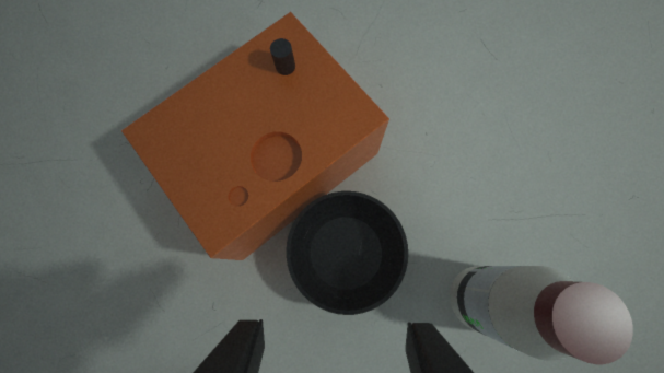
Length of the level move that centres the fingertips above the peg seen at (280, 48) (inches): 5.6
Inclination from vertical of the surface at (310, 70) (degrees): 90
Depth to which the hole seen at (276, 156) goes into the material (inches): 0.3
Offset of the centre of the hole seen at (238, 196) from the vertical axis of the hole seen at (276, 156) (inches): 1.2
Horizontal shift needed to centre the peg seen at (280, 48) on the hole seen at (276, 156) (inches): 2.3
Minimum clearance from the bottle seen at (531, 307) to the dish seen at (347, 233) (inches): 1.5
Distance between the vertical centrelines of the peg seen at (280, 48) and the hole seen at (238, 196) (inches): 3.3
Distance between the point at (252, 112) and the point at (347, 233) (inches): 4.2
